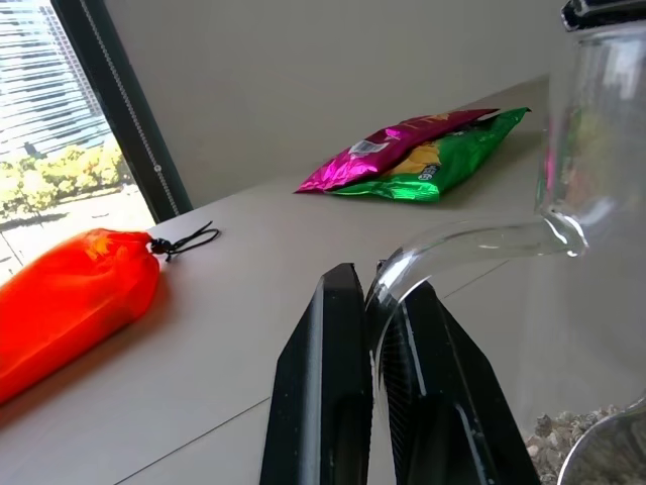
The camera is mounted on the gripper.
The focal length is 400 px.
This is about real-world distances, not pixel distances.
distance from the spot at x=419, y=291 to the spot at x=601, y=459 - 0.094 metres
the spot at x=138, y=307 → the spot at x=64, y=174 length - 1.013 metres
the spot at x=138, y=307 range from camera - 0.277 metres
